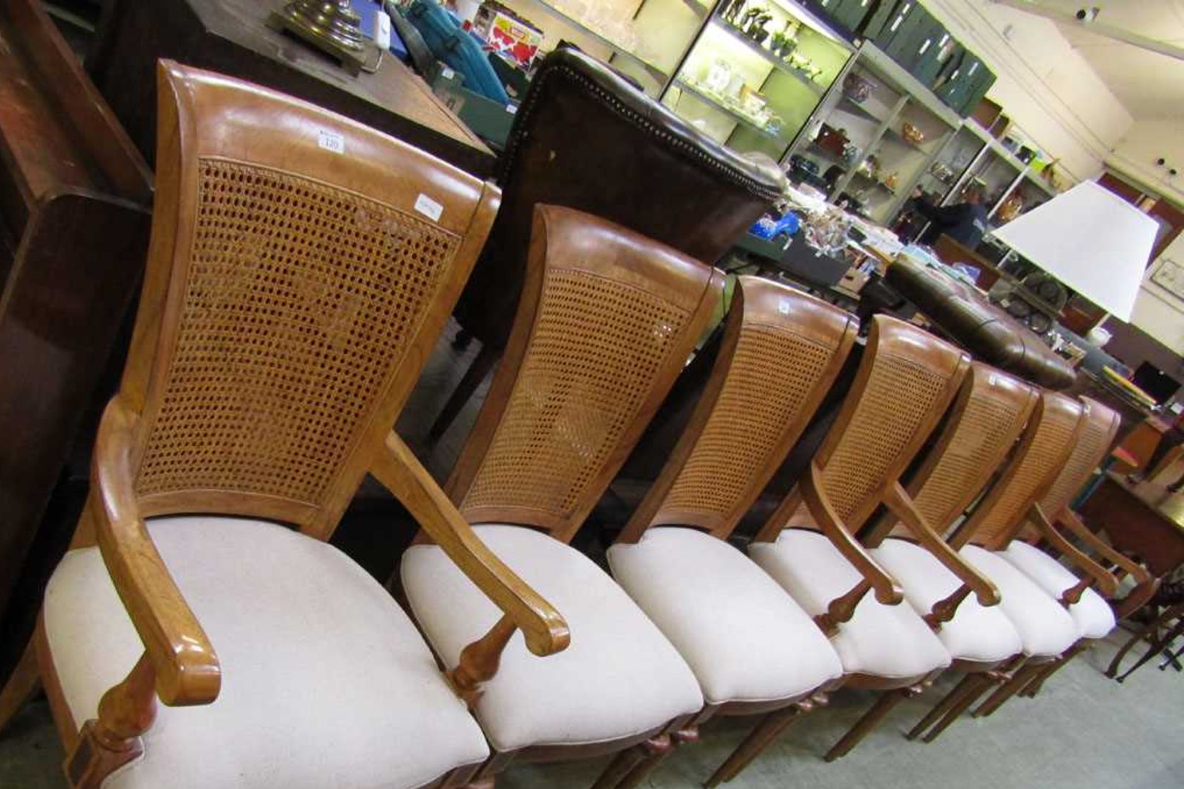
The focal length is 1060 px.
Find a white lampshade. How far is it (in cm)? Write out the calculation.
Pixel: (1088, 244)
Edges: (1006, 223), (1145, 267)
Size in pixels = √((1145 − 1006)² + (267 − 223)²) = 146 px
Actual size ≈ 38.5 cm
Depth = focal length × actual size ÷ size in pixels = 1060 × 38.5 ÷ 146 = 279.5 cm
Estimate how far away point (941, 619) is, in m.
2.187
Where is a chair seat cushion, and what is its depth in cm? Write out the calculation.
Pixel: (279, 685)
Edges: (44, 627), (488, 752)
Size in pixels = √((488 − 44)² + (752 − 627)²) = 461 px
Actual size ≈ 51.4 cm
Depth = focal length × actual size ÷ size in pixels = 1060 × 51.4 ÷ 461 = 118.2 cm
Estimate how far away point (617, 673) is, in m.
1.517
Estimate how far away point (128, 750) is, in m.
1.021
